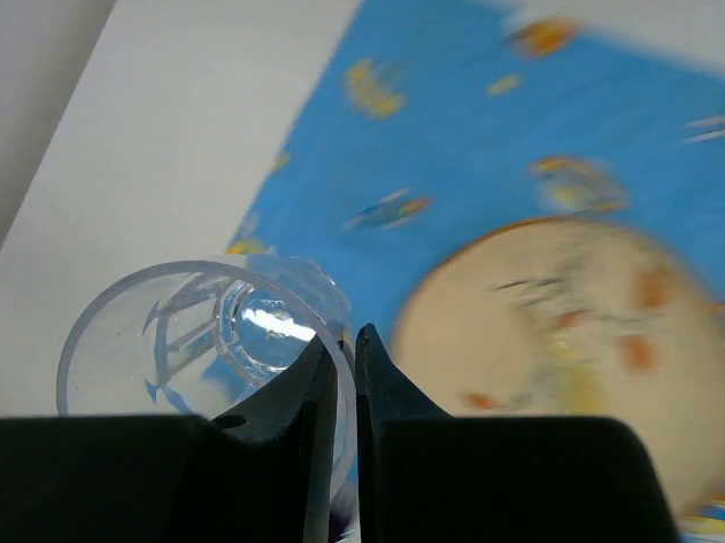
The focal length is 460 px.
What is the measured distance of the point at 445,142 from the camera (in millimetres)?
326

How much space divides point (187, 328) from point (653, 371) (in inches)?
10.27

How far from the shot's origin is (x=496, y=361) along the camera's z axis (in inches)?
11.56

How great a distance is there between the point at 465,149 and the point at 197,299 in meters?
0.212

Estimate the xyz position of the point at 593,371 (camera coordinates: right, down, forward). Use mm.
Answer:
(142, 62, 276)

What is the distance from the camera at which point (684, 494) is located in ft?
0.806

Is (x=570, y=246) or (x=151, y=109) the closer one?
(x=570, y=246)

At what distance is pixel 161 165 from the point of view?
40.5 cm

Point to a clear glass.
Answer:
(203,354)

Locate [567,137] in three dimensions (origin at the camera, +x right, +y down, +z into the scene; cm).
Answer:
(13.6, -8.9, 30.0)

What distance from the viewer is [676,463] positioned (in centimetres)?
25.3

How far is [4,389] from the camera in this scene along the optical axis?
441mm

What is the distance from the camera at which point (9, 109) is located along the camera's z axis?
438 mm

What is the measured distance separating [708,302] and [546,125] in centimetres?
14.6

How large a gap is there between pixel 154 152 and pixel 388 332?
0.884 feet

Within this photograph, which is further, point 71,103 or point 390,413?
point 71,103

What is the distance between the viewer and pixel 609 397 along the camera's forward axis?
0.891 ft

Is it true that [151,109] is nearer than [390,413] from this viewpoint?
No
